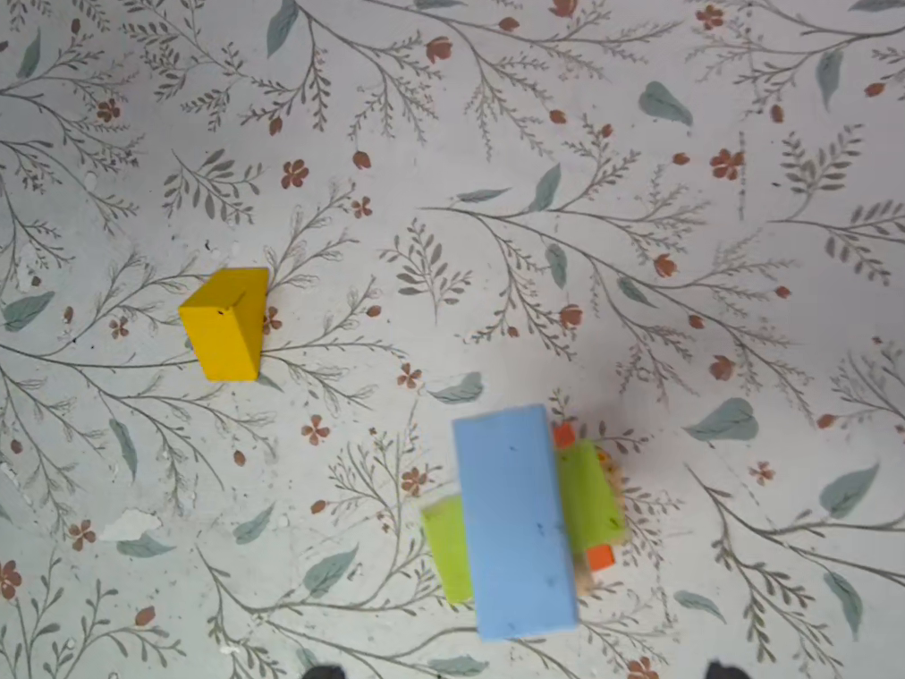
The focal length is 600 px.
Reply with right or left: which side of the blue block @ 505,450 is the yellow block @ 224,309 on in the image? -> left
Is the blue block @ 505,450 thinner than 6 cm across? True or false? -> true
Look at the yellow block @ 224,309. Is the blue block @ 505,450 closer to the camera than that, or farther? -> closer
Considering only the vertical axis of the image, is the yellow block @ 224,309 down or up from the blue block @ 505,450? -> up
